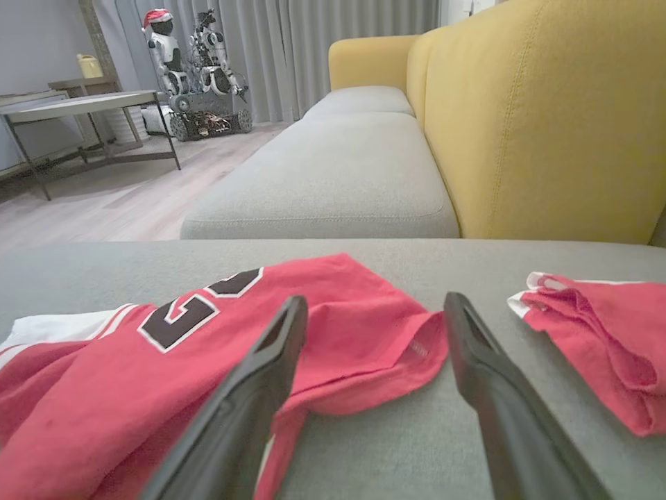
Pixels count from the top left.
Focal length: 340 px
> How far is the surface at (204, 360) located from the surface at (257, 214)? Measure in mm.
494 millimetres
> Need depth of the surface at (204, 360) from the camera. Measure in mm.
216 millimetres
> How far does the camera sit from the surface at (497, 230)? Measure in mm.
569 millimetres
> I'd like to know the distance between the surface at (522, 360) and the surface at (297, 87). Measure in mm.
3882 millimetres
